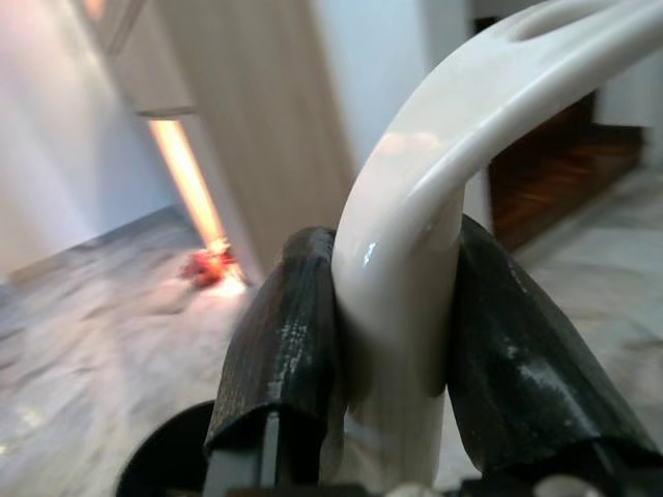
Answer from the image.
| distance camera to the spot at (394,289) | 62 mm |
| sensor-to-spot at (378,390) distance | 72 mm |
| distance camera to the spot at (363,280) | 64 mm |
